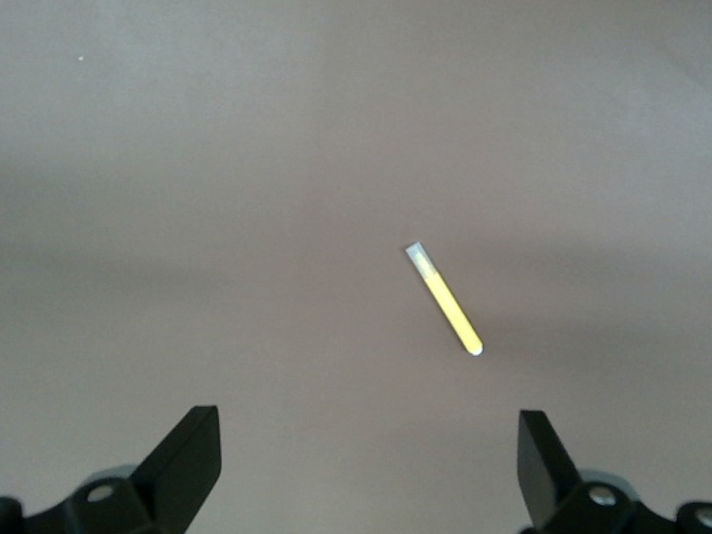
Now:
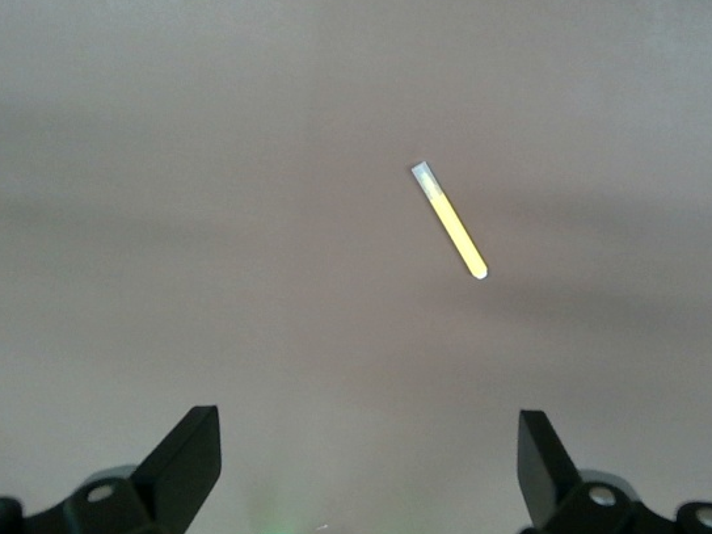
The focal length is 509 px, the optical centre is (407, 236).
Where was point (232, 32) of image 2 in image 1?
[233, 123]
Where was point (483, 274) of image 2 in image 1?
[478, 351]
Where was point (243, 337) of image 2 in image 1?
[237, 420]
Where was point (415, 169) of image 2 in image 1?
[409, 250]
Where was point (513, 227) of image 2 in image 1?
[505, 302]
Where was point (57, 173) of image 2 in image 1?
[54, 260]
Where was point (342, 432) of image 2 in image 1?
[339, 516]
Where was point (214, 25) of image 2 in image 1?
[215, 118]
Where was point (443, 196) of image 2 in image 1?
[438, 275]
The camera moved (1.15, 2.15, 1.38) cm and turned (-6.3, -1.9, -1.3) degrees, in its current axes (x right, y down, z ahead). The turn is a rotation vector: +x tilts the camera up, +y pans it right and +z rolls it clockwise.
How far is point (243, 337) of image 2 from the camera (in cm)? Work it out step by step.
Match in image 1: (237, 420)
Lens distortion: small
Corrected for the turn = (237, 420) rotated by (6.3, 1.9, 1.3) degrees = (257, 354)
Shift in y = 354 - 337 = 17 px
Pixels from centre = 354 - 236 = 118 px
Depth = (focal length * move down - pixels from centre * move ahead) / shift = (509 * 2.15 - 118 * 1.38) / 17 = (1094.35 - 162.84) / 17 = 931.51 / 17 = 54.8 cm
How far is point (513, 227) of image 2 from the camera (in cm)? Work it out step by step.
Match in image 1: (505, 302)
Lens distortion: small
Corrected for the turn = (505, 302) rotated by (6.3, 1.9, 1.3) degrees = (521, 248)
Shift in y = 248 - 227 = 21 px
Pixels from centre = 248 - 236 = 12 px
Depth = (focal length * move down - pixels from centre * move ahead) / shift = (509 * 2.15 - 12 * 1.38) / 21 = (1094.35 - 16.56) / 21 = 1077.79 / 21 = 51.3 cm
